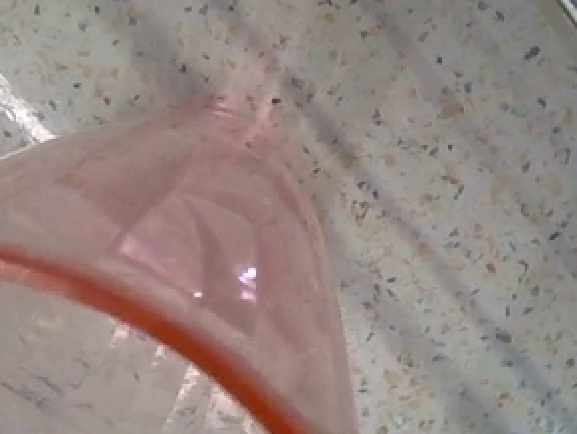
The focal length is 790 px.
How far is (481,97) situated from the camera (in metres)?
0.197

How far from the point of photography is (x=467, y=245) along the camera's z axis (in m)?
0.208

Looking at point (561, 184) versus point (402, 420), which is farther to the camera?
point (402, 420)

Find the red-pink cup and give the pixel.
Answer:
(176,245)

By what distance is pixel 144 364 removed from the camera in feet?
0.721

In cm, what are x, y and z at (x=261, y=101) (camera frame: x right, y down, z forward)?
(-0.7, -2.9, 20.1)

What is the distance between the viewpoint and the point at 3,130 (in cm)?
20.8

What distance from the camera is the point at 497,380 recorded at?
0.219m

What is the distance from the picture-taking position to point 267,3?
194 millimetres

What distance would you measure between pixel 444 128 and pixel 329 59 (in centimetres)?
3.4

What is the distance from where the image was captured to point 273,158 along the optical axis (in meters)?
0.205

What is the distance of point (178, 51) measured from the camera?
199mm

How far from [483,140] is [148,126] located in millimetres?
85

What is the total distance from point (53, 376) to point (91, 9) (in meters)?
0.097

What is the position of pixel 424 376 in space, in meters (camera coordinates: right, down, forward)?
(0.038, 0.044, 0.220)

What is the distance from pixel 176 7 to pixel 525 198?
0.102 m
